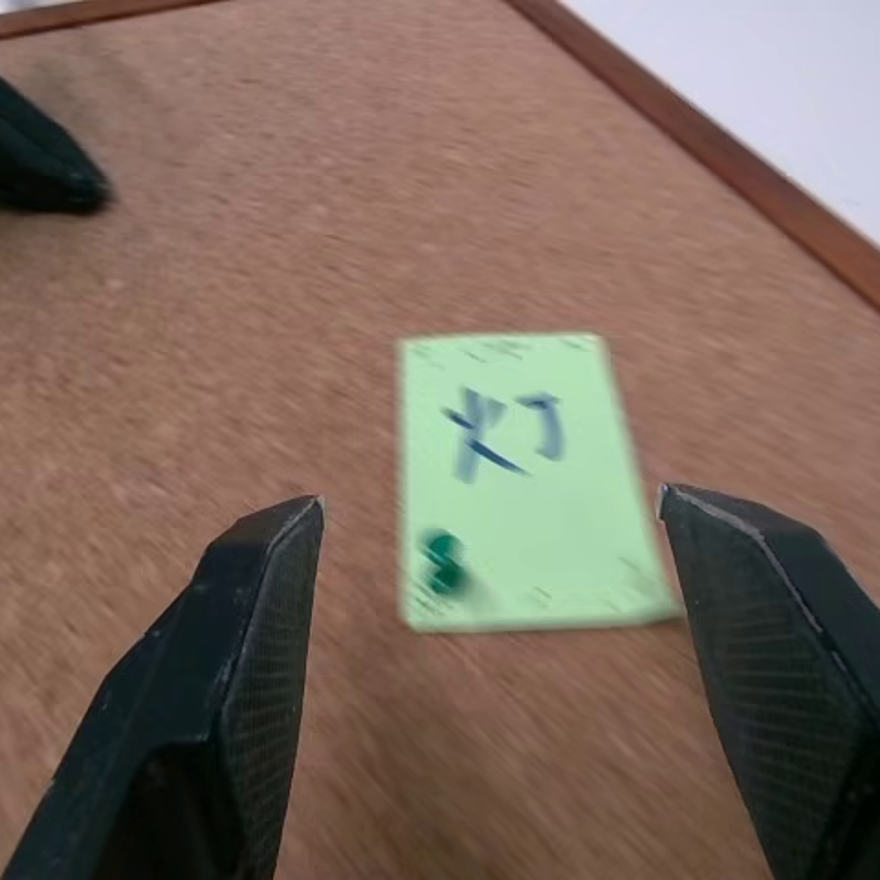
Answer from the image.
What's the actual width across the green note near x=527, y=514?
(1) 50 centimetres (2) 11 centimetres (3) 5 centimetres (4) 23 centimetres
3
